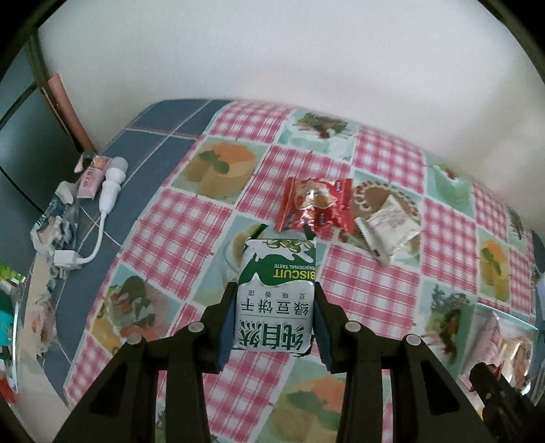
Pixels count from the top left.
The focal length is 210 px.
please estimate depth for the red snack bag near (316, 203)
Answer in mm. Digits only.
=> 215
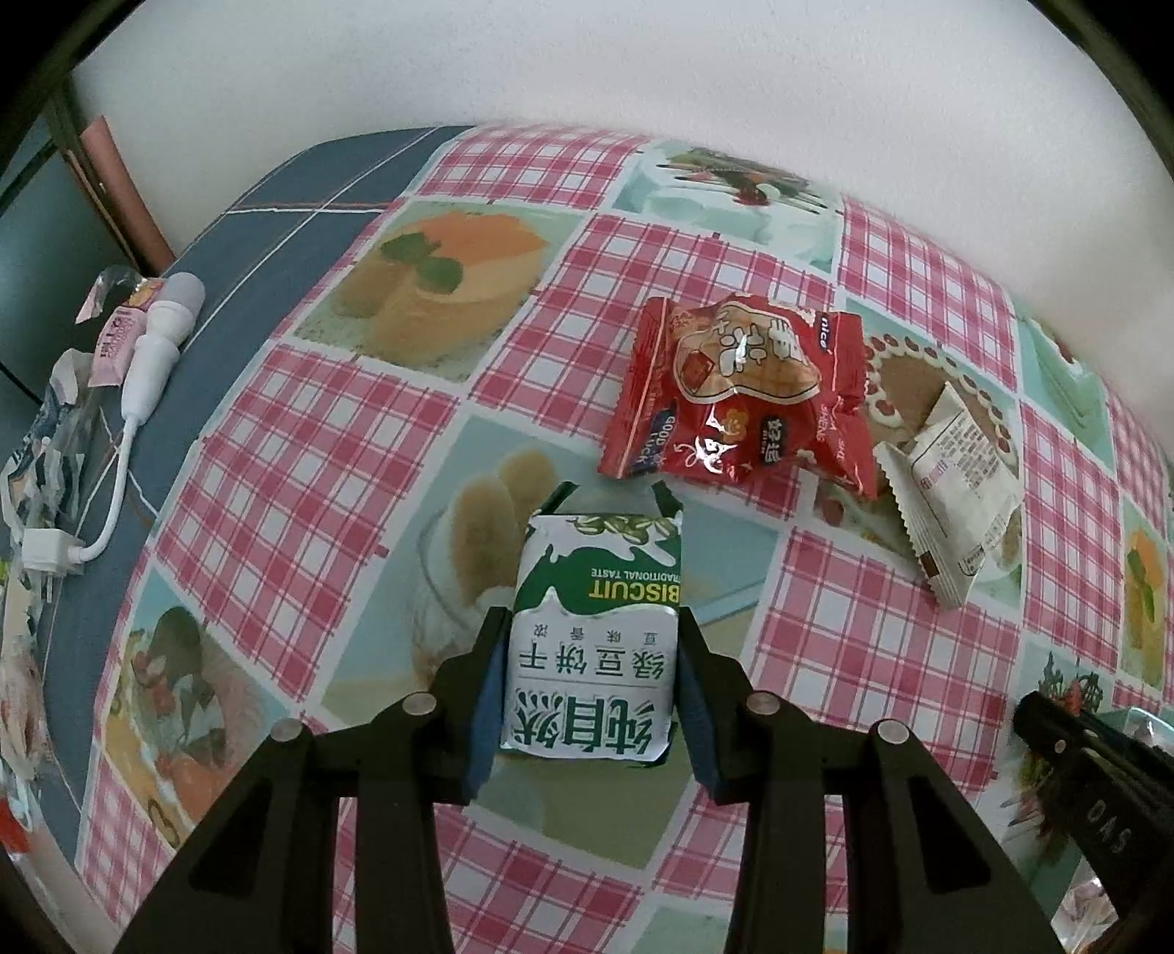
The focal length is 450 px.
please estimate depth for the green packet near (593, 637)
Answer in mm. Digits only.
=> 101
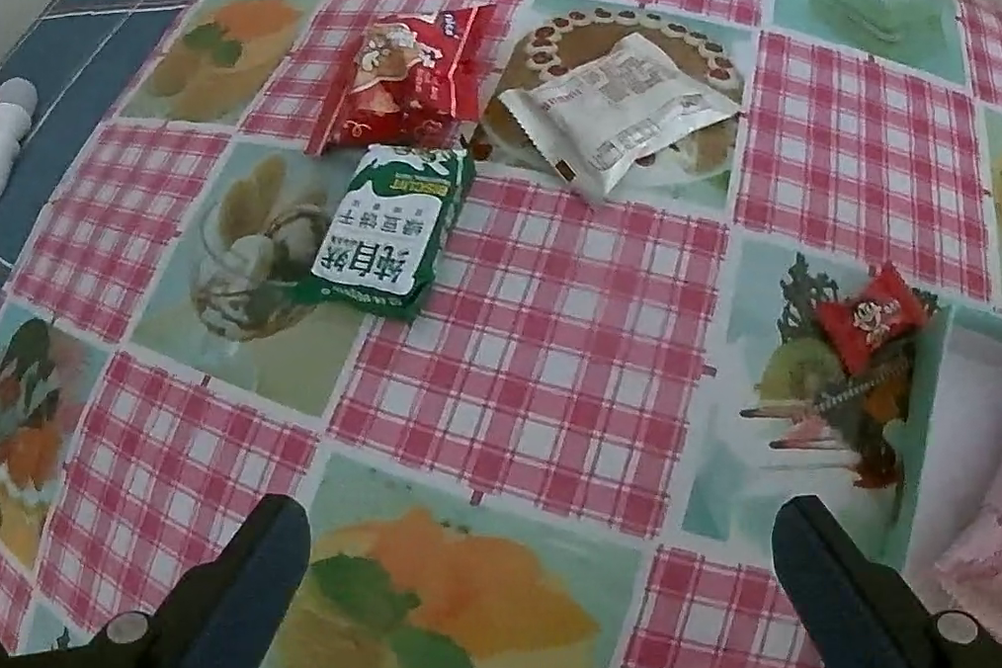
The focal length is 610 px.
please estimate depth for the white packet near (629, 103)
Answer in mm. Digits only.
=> 232
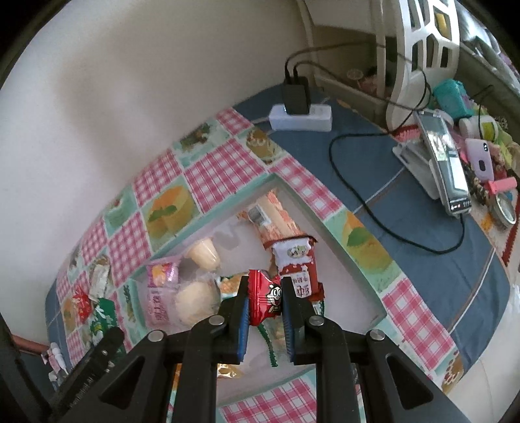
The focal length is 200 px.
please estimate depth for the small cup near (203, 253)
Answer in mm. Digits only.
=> 241
